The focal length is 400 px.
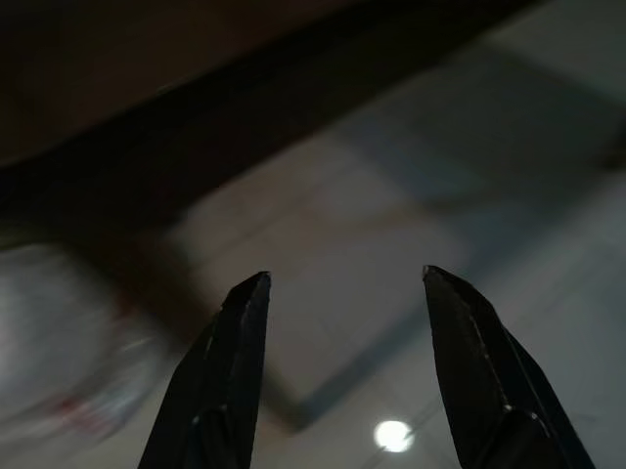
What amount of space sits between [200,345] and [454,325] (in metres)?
0.056

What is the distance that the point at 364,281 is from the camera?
821 mm

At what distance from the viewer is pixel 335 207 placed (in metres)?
0.918

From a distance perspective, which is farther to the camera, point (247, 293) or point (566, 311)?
point (566, 311)

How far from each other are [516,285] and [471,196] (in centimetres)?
22.4

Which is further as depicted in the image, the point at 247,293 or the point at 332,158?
the point at 332,158

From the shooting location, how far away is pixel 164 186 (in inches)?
35.36

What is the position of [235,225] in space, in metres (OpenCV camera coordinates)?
(-0.186, -0.019, 0.912)

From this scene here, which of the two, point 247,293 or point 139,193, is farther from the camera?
point 139,193

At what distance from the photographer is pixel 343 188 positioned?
0.947 meters

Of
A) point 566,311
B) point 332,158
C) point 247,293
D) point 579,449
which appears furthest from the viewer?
point 332,158

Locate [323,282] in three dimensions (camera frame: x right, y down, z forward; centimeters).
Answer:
(1.3, 10.1, 82.4)

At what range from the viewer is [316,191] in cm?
94.7

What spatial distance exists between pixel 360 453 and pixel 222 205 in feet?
1.958

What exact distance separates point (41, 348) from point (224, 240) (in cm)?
41.4

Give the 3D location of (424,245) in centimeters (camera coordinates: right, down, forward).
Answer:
(22.9, 2.6, 85.7)

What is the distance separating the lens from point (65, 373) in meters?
0.561

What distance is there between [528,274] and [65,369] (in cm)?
84.5

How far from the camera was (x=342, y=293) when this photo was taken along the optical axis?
0.812 m

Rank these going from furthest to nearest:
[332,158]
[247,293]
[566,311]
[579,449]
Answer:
[332,158], [566,311], [247,293], [579,449]

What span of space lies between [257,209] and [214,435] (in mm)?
877

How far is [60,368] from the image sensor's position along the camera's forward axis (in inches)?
21.86

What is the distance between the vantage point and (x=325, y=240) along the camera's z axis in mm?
873
